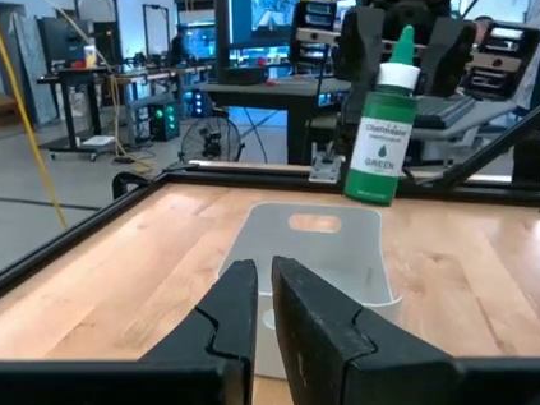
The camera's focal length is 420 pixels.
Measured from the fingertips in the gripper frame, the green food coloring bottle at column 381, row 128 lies 9.6 cm to the right, 0.4 cm up and 17.8 cm forward.
